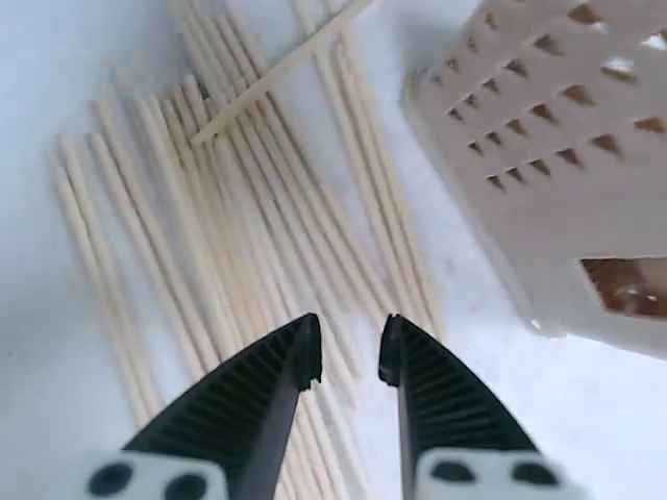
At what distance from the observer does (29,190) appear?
19.2cm

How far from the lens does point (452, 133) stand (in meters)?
0.214

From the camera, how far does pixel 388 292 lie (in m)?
0.223

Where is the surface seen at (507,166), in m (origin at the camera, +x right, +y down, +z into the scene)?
(0.066, -0.034, 0.191)

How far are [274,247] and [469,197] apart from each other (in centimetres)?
9.8

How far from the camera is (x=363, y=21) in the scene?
9.08 inches

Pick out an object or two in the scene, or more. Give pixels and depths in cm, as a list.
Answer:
- basket (542, 156): 16.8 cm

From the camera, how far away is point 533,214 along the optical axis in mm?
192

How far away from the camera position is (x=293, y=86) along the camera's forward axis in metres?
0.219

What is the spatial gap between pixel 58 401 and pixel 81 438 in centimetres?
1.8

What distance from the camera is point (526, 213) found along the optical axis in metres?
0.195

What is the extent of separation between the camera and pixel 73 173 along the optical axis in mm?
196

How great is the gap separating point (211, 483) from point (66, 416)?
16.0cm

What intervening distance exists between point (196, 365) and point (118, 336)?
0.034 m

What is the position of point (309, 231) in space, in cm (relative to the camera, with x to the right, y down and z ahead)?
(-1.6, -0.9, 21.9)
